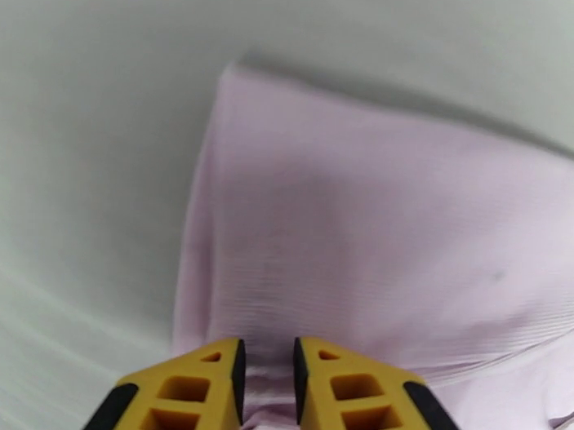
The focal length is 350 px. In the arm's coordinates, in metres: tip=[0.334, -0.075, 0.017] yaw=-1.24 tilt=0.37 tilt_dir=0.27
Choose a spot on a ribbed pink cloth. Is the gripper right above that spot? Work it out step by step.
Ribbed pink cloth: at (407, 238)
Spot straight below the gripper: (267, 340)
Offset right in the picture ~ 0.043 m
Offset up in the picture ~ 0.032 m
Picture right, in the arm's axes = (cos(yaw), sin(yaw)) = (cos(-1.24), sin(-1.24)) = (0.325, -0.946)
Picture up, in the arm's axes = (-sin(yaw), cos(yaw)) = (0.946, 0.325)
Move = offset right * picture right + offset up * picture up = 0.043 * (0.325, -0.946) + 0.032 * (0.946, 0.325) = (0.044, -0.030) m
Goal = tip + move = (0.334, -0.075) + (0.044, -0.030) = (0.378, -0.105) m
Distance to move = sqrt(0.044**2 + (-0.030)**2) = 0.053 m
Lined up (within 0.02 m)? 0.053 >= 0.02, so no
